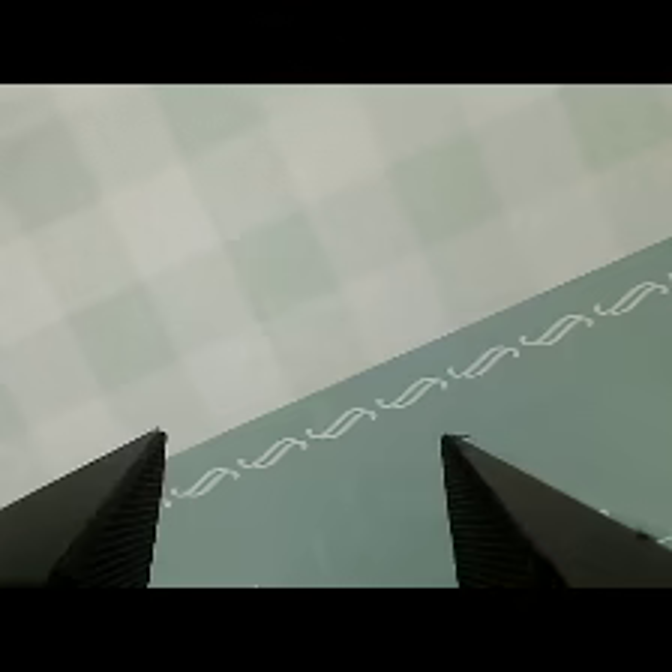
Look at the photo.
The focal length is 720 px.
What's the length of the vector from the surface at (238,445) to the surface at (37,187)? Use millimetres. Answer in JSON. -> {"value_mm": 145}
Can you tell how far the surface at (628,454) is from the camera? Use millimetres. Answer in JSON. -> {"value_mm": 336}
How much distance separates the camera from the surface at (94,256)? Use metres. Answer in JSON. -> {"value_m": 0.320}
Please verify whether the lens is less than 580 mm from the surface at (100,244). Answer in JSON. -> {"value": true}
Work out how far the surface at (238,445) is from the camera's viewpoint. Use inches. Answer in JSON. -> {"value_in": 13.2}
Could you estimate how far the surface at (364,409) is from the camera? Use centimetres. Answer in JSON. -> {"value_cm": 33.2}
